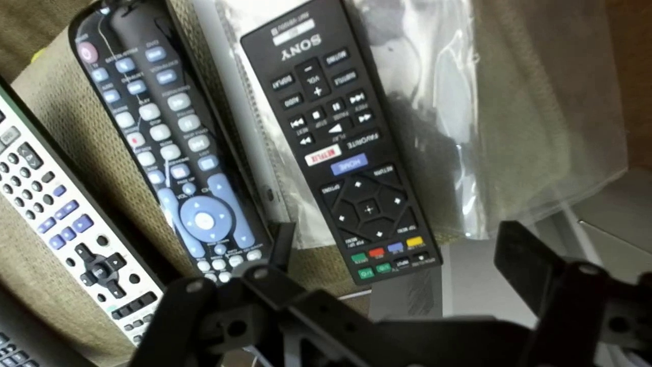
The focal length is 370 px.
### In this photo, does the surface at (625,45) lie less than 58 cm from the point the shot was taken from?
yes

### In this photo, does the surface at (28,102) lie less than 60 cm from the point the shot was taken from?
yes

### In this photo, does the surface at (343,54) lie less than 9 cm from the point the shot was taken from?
no

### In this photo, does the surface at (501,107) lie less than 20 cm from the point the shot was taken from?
yes

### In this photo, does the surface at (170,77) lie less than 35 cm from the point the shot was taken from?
yes

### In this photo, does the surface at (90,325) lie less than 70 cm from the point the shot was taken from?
yes

